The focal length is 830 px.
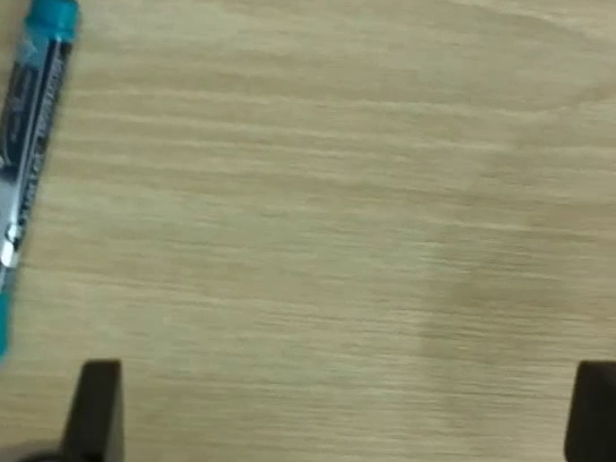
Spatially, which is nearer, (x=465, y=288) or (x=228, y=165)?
(x=228, y=165)

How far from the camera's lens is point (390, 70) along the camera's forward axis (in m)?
0.278

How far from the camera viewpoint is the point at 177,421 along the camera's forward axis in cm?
30.6

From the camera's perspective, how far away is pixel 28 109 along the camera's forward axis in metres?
0.247

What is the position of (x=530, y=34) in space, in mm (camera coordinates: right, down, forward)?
(69, -62, 282)

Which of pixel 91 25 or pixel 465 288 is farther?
pixel 465 288

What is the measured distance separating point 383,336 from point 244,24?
0.122 metres

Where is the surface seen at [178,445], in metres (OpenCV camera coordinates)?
(-0.049, 0.082, 0.309)

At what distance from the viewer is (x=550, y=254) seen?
1.013 ft

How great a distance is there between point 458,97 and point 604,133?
0.052 meters

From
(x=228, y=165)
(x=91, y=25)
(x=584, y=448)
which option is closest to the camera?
(x=584, y=448)

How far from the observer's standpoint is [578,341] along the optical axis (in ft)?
1.055

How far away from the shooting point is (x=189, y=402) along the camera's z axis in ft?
1.000

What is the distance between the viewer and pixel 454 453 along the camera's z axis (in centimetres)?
33.0

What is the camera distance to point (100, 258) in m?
0.281

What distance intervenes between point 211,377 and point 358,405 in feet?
0.188

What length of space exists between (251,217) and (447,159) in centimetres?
6.8

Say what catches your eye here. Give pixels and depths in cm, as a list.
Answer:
- pen [11, 180]: 25.3 cm
